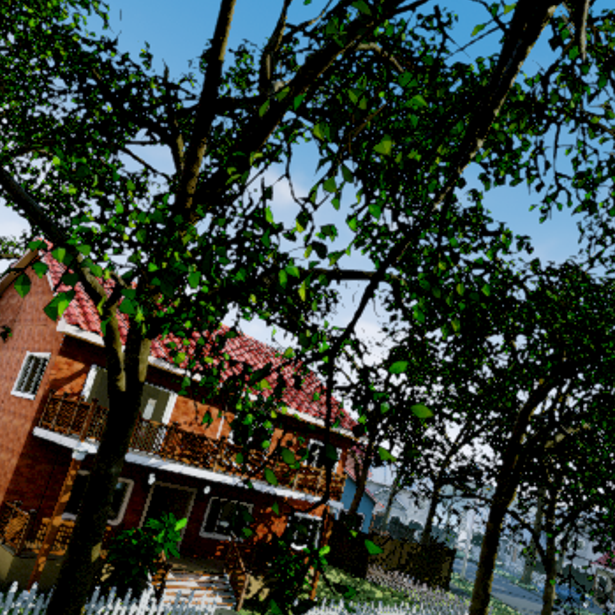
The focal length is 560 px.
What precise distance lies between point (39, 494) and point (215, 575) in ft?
18.7

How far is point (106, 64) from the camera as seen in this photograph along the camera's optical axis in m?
11.1

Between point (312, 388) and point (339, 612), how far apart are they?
36.3ft

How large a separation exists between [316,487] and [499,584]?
3641 cm

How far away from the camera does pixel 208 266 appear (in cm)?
280

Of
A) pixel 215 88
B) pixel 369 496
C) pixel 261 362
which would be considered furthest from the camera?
pixel 369 496

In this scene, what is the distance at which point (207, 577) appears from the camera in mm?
16830

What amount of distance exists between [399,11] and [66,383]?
1598 cm

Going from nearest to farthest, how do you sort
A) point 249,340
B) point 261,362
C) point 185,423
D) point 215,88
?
point 215,88
point 185,423
point 261,362
point 249,340

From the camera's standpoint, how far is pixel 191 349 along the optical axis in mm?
20083

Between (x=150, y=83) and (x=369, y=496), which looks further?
(x=369, y=496)

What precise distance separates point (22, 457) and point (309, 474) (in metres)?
8.66

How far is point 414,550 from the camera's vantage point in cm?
3034

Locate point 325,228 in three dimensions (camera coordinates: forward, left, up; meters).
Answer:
(3.59, -0.12, 0.47)

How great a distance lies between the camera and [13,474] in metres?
15.5

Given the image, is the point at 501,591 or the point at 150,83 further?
the point at 501,591

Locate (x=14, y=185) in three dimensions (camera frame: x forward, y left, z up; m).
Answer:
(8.09, 3.91, 1.57)

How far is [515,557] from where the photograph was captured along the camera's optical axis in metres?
68.8

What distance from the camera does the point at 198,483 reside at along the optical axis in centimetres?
1930

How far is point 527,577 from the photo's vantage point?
50.9 metres

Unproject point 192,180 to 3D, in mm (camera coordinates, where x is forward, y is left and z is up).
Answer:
(9760, 1857, 2032)

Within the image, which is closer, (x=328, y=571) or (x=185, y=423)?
(x=185, y=423)

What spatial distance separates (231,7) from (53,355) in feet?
38.4
